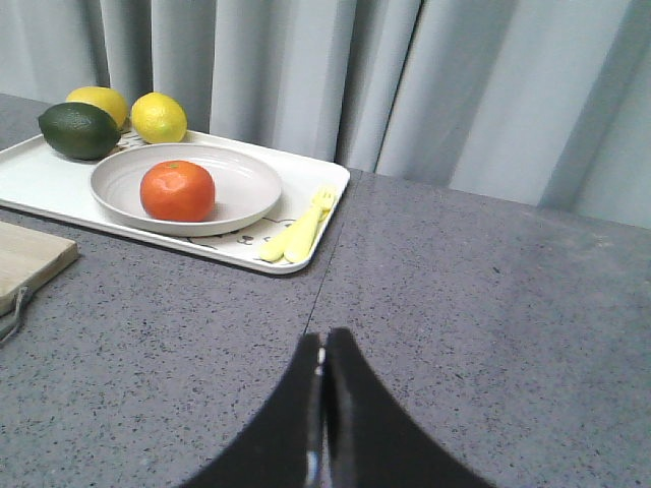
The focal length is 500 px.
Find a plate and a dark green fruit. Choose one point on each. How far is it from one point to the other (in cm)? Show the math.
Plate: at (249, 187), depth ~ 60.5 cm
Dark green fruit: at (77, 129), depth ~ 56.7 cm
Difference across the image ~ 19.7 cm
Depth difference = 60.5 - 56.7 = 3.8 cm
Straight-line distance = sqrt(difference across the image**2 + depth difference**2) = sqrt(19.7**2 + 3.8**2) = 20.1 cm
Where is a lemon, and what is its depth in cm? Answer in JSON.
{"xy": [159, 119], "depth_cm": 62.7}
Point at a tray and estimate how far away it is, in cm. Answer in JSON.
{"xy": [44, 183], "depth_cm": 54.4}
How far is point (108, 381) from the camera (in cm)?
33.3
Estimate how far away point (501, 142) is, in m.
0.675
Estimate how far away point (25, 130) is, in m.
0.660
